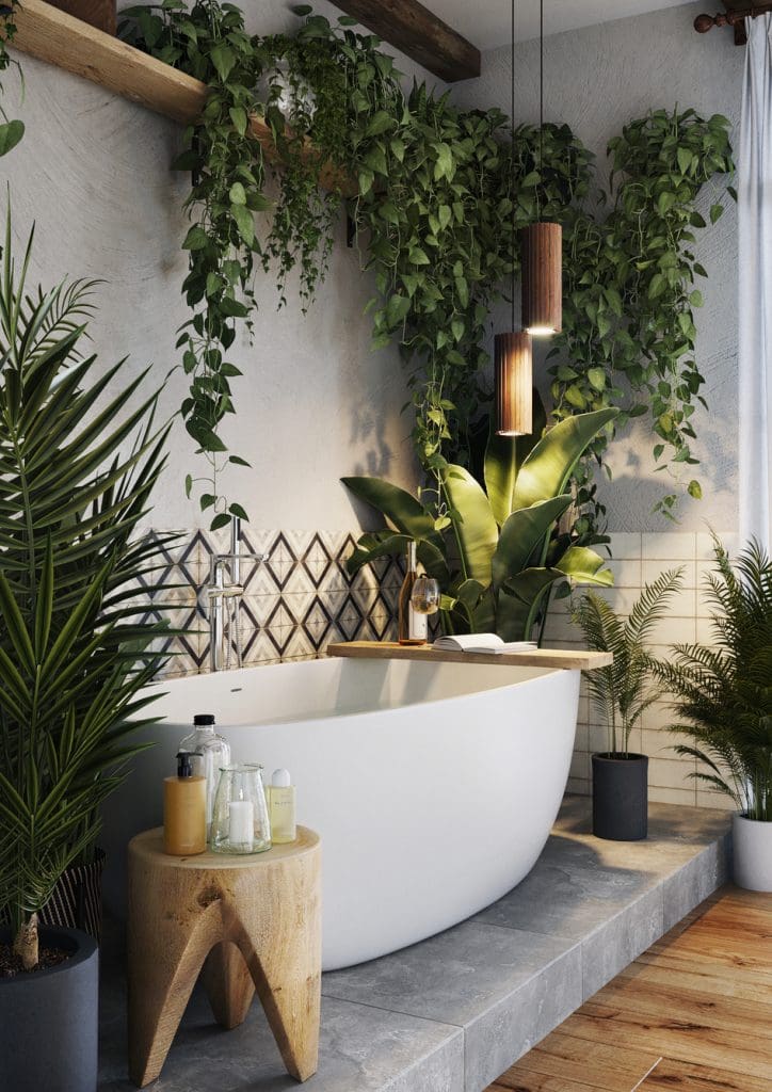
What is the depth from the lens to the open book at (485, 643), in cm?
371.3
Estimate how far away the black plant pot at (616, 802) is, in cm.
382.2
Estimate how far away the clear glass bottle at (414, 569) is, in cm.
405.5
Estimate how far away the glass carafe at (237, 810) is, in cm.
210.2
